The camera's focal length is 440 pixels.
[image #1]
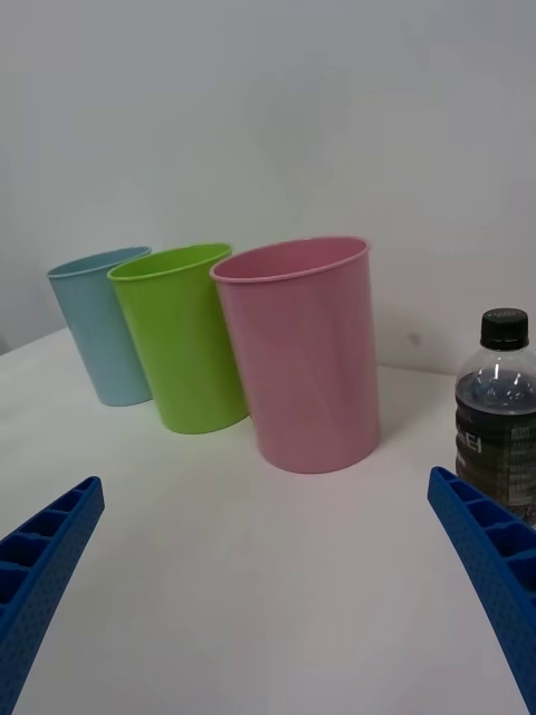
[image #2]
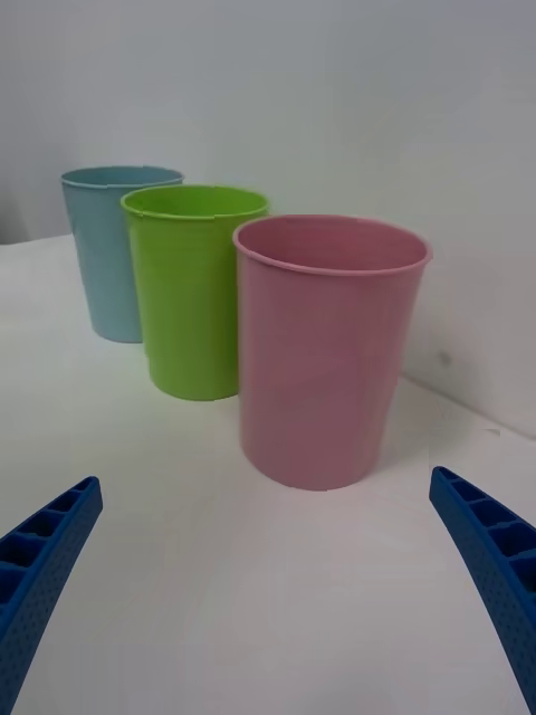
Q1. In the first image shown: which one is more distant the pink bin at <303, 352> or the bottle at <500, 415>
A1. My answer is the pink bin.

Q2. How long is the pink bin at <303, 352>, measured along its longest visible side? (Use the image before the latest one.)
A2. Approximately 0.267 meters.

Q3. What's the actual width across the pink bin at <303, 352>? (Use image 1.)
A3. The pink bin at <303, 352>: about 0.144 meters.

